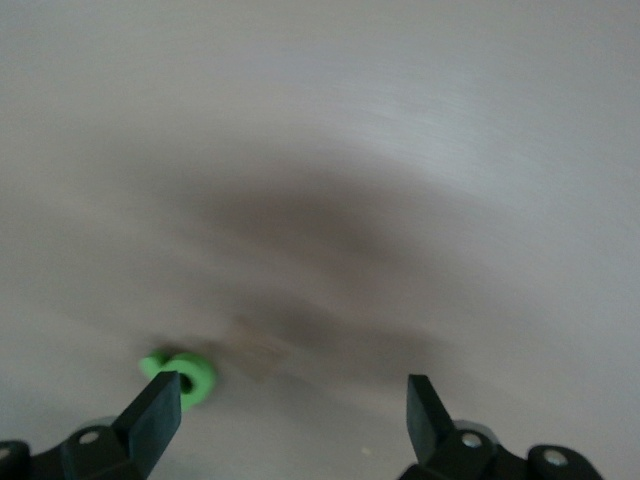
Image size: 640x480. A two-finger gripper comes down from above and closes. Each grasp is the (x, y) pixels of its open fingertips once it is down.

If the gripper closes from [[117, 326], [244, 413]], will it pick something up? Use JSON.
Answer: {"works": true}

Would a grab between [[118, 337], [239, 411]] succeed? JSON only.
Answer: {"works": true}

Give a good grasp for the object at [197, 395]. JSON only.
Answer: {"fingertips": [[146, 314], [225, 419]]}

